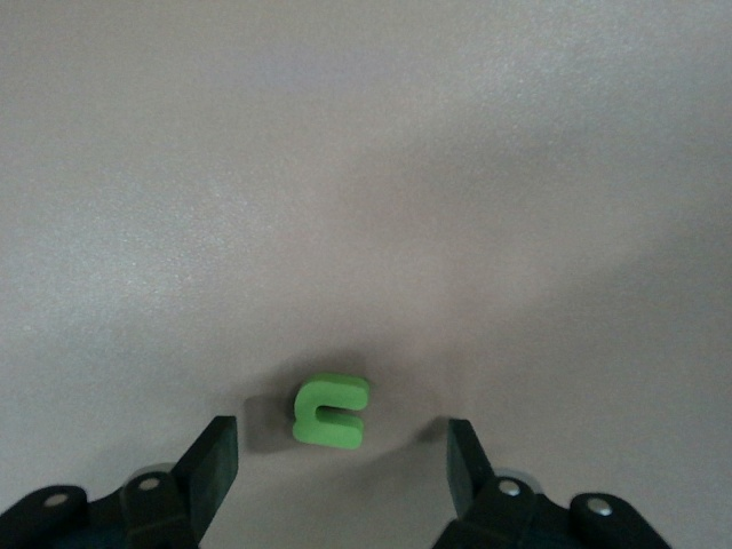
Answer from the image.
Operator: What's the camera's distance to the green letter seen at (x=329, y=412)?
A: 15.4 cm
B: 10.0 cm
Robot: A
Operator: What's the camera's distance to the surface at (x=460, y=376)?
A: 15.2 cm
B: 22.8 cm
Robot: A
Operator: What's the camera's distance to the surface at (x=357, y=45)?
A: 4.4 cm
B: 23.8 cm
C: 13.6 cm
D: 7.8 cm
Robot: C
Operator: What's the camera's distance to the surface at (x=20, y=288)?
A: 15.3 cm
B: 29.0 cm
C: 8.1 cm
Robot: A
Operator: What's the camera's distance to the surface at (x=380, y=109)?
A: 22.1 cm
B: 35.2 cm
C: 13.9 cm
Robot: C
